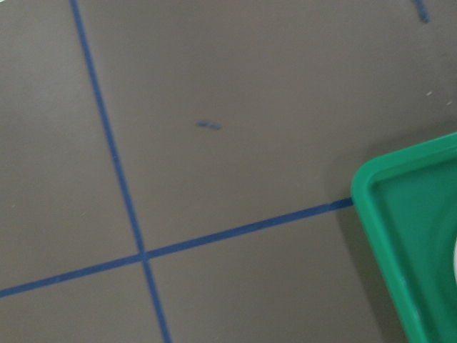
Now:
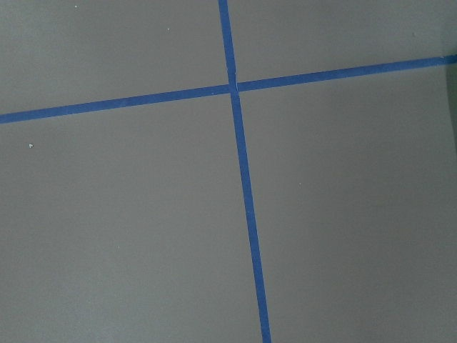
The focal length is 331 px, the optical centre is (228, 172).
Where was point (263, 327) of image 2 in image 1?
out of view
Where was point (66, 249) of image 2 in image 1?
out of view
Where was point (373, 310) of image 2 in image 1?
out of view
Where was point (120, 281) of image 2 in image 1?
out of view
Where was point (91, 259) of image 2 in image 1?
out of view
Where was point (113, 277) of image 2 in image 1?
out of view
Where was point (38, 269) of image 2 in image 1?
out of view
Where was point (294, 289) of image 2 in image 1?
out of view
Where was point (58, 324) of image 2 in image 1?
out of view
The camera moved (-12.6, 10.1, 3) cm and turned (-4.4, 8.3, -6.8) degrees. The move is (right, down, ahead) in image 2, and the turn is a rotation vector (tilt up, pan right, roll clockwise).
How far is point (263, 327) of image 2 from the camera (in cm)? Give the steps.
In image 1: out of view, so can't triangulate
Depth ≈ 39.3 cm
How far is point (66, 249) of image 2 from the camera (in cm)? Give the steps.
In image 1: out of view, so can't triangulate
Depth ≈ 39.5 cm
